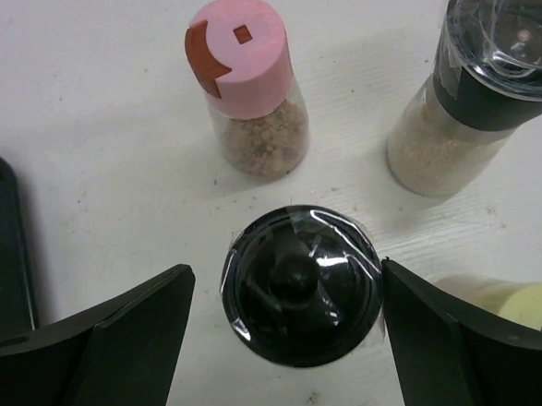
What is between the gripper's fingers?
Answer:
A bottle with a shiny black cap
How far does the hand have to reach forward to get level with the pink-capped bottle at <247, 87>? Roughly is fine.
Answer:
7 cm
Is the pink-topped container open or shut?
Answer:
It is shut, with its pink cap on.
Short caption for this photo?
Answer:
Gripper above bottles on a white surface
